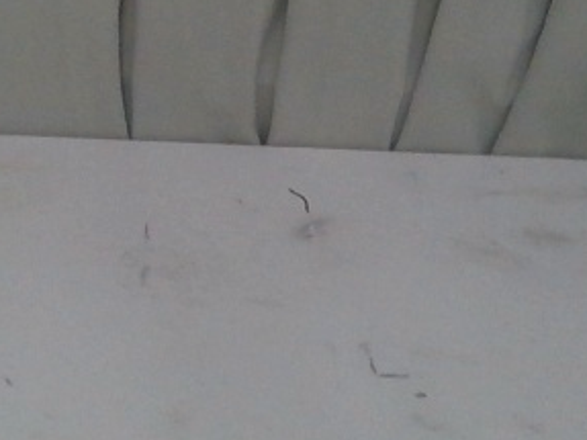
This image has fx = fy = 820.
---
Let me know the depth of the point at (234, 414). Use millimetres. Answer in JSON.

{"answer_mm": 434}

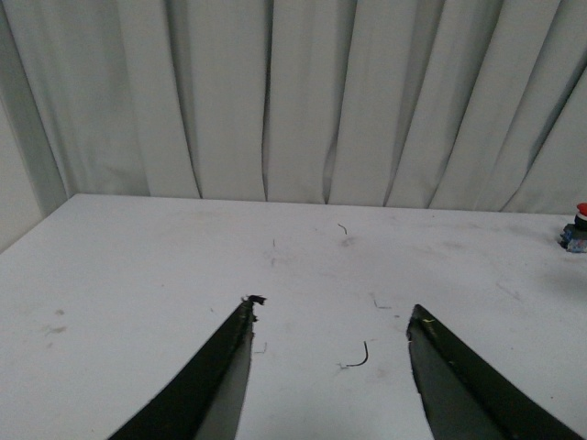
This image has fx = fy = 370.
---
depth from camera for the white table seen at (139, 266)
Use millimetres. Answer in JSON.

{"answer_mm": 513}

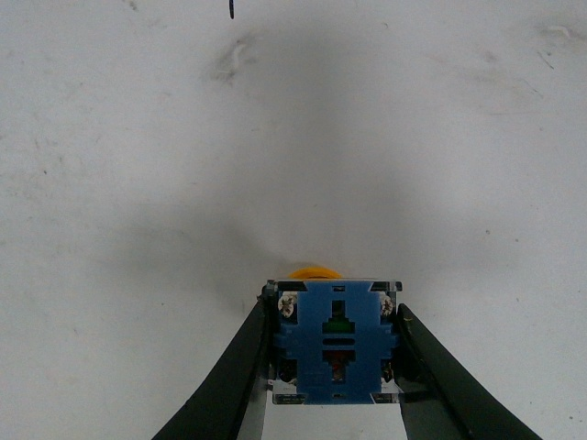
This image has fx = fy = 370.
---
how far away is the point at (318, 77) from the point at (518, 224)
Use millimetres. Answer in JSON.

{"answer_mm": 121}

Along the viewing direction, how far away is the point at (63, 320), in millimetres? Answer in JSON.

{"answer_mm": 159}

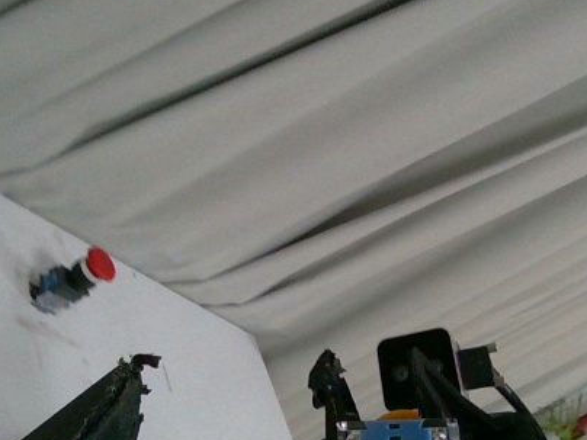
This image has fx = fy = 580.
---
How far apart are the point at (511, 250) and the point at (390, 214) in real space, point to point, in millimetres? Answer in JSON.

{"answer_mm": 381}

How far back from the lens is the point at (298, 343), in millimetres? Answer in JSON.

{"answer_mm": 1107}

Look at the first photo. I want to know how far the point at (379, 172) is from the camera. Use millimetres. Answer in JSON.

{"answer_mm": 675}

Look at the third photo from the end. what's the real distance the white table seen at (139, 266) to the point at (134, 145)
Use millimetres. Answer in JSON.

{"answer_mm": 235}

